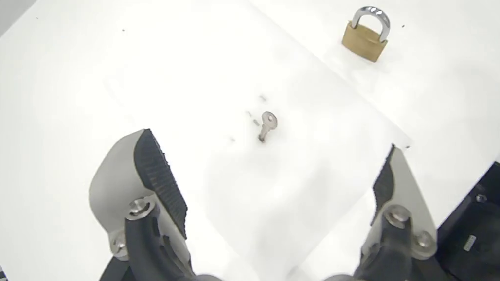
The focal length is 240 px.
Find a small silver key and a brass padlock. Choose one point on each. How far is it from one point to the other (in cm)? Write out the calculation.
Small silver key: at (270, 121), depth ≈ 24.9 cm
Brass padlock: at (360, 40), depth ≈ 24.2 cm
Gap across the image ≈ 12.6 cm
Depth gap = 24.9 − 24.2 = 0.7 cm
Total distance = √(gap across the image² + depth gap²) = √(12.6² + 0.7²) = 12.6 cm
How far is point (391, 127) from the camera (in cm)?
24.7
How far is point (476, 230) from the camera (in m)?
0.553
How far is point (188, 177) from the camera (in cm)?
25.2
